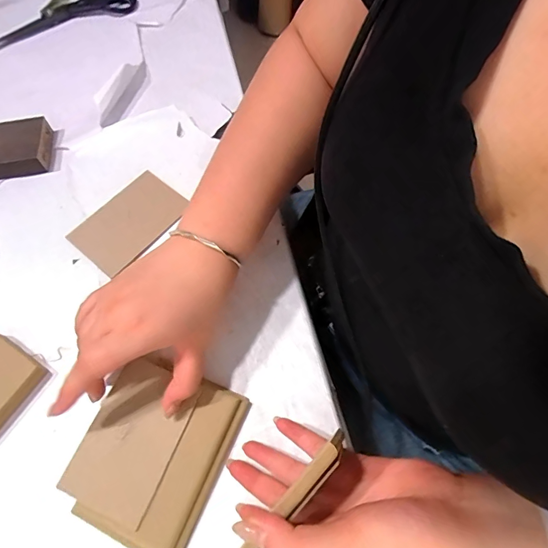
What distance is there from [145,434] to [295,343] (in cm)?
15.1

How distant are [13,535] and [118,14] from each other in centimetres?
66.8

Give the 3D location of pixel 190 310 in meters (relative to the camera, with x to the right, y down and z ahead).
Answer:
(-0.064, 0.028, 0.299)

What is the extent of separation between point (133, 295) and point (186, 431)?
0.405ft

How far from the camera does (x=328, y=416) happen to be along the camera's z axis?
0.34m

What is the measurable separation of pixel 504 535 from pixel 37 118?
590 mm

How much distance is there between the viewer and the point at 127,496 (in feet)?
1.00

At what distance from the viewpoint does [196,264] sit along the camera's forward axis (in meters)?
0.30

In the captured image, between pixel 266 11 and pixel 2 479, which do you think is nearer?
pixel 2 479

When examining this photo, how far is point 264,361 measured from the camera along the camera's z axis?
0.36 meters

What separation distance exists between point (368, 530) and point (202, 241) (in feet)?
0.72

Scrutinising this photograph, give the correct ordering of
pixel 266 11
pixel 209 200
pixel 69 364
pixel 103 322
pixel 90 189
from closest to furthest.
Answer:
pixel 103 322, pixel 209 200, pixel 69 364, pixel 90 189, pixel 266 11

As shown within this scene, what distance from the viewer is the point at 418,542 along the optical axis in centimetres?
20.8

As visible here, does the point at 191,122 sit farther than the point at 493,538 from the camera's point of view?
Yes

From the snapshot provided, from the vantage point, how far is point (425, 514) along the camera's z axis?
0.721ft

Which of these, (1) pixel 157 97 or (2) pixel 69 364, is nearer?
(2) pixel 69 364

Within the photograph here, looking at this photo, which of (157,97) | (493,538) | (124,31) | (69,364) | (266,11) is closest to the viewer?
(493,538)

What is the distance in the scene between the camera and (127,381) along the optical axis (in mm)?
341

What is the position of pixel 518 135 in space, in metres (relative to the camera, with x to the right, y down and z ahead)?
(0.109, -0.062, 0.175)

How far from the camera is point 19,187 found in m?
0.46

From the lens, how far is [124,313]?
0.937 feet

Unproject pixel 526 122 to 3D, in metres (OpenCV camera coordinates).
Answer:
(0.110, -0.066, 0.170)

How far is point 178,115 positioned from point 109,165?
109 millimetres
